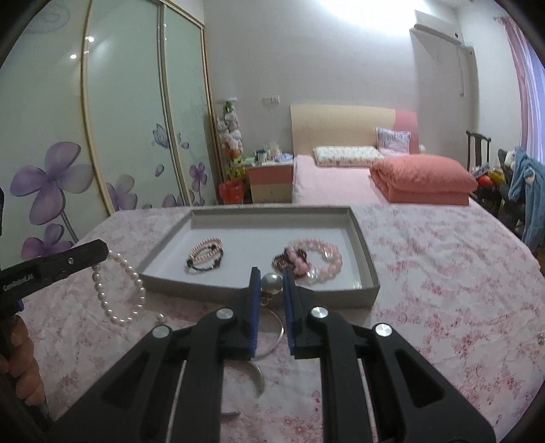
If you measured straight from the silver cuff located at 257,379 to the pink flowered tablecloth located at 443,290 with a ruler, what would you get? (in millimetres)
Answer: Looks like 262 mm.
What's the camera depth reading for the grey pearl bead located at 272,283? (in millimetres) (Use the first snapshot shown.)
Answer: Roughly 125 mm from the viewpoint.
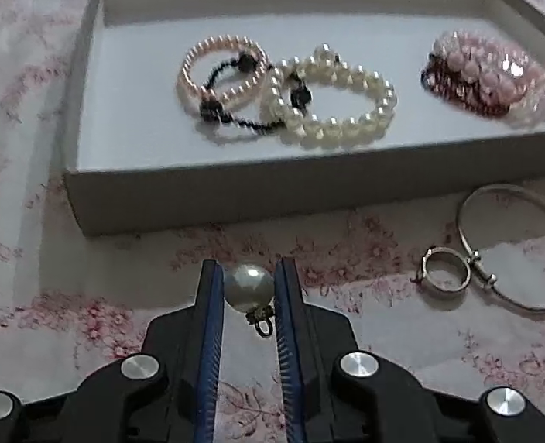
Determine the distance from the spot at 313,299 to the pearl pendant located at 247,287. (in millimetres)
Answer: About 50 mm apart.
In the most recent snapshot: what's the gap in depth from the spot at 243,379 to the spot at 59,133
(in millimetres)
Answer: Roughly 68 mm farther from the camera.
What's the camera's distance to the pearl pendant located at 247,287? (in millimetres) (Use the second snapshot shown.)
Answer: That's 129 mm.
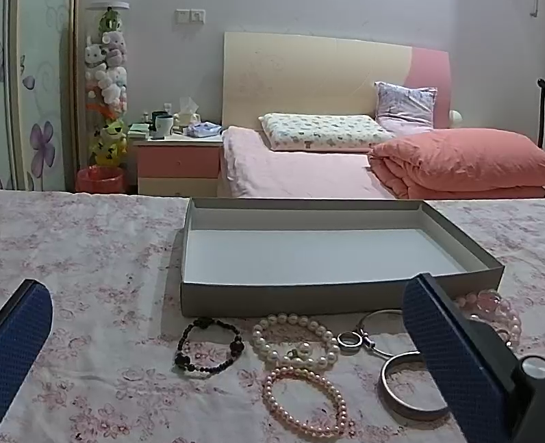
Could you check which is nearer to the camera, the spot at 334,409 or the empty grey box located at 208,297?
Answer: The spot at 334,409 is the nearer one.
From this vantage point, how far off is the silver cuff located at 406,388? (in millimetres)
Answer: 295 mm, roughly.
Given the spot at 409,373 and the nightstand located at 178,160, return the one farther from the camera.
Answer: Probably the nightstand located at 178,160.
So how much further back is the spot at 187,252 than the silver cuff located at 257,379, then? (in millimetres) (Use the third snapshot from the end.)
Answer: That's about 194 mm.
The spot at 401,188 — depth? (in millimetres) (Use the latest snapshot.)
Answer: Around 1599 mm.
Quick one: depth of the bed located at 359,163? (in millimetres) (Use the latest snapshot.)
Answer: The bed located at 359,163 sits about 1973 mm away.
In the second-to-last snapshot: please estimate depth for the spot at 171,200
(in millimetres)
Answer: Depth: 173 mm.
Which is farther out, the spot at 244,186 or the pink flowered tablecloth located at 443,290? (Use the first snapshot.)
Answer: Probably the spot at 244,186.
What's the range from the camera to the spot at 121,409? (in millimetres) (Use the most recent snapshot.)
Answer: I'd say 254 mm.
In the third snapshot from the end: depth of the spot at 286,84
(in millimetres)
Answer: Roughly 1907 mm.
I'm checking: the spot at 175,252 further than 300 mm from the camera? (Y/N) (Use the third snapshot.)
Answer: Y
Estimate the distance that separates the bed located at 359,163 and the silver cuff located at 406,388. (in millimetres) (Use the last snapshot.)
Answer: 1753 mm or so.
